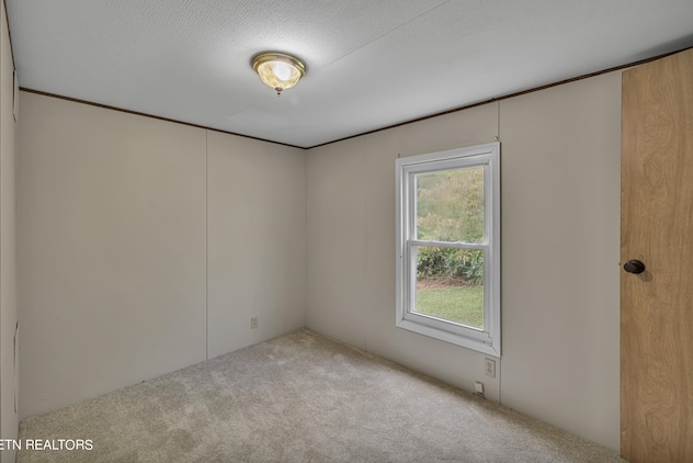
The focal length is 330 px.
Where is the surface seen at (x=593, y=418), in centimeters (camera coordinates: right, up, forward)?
(147, -111, 196)

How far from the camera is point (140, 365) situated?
8.68ft

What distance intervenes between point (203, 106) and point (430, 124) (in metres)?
1.79

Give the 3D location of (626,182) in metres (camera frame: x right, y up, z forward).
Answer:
(1.49, 0.26, 1.75)

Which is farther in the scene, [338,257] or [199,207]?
[338,257]

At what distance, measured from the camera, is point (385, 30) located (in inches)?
59.0

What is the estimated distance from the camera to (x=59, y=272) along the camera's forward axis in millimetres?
2271

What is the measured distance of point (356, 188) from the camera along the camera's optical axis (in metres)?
3.33

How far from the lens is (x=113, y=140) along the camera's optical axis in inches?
97.8

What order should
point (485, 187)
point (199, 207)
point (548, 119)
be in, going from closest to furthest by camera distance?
point (548, 119) < point (485, 187) < point (199, 207)

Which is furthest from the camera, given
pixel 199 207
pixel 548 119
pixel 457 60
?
pixel 199 207

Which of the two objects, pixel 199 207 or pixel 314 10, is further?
pixel 199 207

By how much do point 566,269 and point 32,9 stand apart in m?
2.98

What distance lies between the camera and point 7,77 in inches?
59.1

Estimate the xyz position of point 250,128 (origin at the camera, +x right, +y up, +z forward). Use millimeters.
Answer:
(-902, 962, 3090)

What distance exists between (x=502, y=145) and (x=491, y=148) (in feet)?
0.24

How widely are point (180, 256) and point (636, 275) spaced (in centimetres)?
318

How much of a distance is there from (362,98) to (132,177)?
1883 millimetres

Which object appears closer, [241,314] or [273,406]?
[273,406]

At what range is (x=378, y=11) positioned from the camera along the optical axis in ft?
4.48

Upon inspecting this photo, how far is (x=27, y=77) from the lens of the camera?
1960mm

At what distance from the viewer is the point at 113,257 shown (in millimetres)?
2495

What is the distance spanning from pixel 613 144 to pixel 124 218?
131 inches
